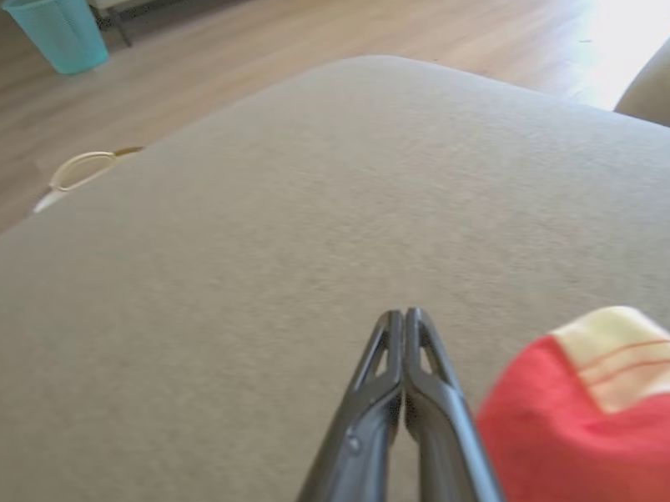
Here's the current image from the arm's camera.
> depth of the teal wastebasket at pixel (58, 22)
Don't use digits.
One hundred fifty-four centimetres.
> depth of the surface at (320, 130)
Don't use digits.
Thirty-two centimetres.
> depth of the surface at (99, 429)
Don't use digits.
Nineteen centimetres.
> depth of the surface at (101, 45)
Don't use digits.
One hundred sixty-nine centimetres.
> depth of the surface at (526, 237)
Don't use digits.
Twenty centimetres.
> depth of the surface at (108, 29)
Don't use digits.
One hundred ninety-five centimetres.
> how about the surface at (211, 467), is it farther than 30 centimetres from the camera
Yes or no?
No.
